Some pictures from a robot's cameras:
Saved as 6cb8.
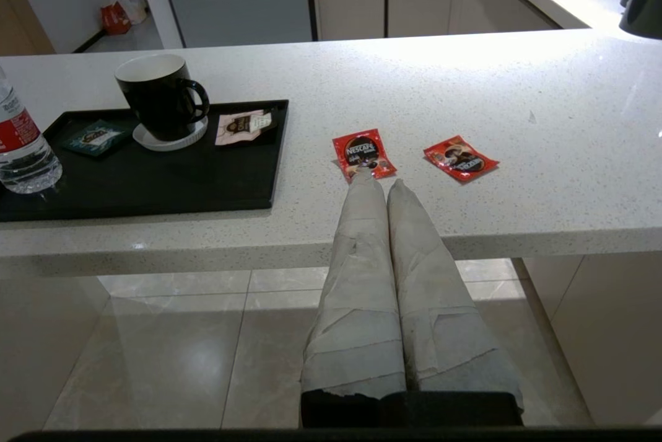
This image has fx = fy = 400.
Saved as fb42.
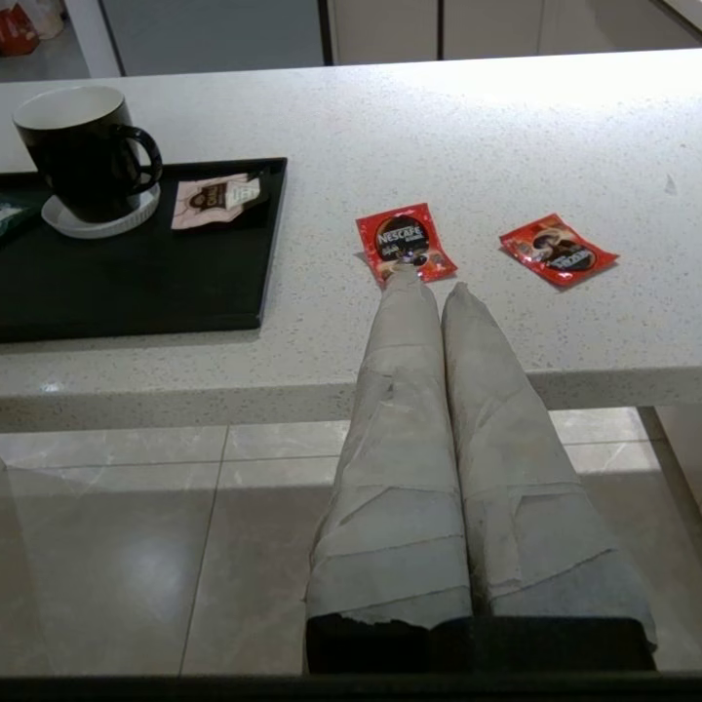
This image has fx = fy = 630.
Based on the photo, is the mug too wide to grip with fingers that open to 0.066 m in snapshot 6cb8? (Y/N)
Y
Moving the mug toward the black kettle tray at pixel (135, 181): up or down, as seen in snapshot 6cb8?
down
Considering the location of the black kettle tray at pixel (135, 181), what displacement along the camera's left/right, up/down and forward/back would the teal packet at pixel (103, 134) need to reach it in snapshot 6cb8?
right by 0.089 m / down by 0.076 m / back by 0.072 m
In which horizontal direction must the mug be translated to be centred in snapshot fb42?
right
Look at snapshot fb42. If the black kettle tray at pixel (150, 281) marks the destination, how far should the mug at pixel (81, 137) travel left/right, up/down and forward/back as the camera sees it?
right by 0.056 m / down by 0.116 m / forward by 0.003 m
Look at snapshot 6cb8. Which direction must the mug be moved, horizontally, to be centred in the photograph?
right
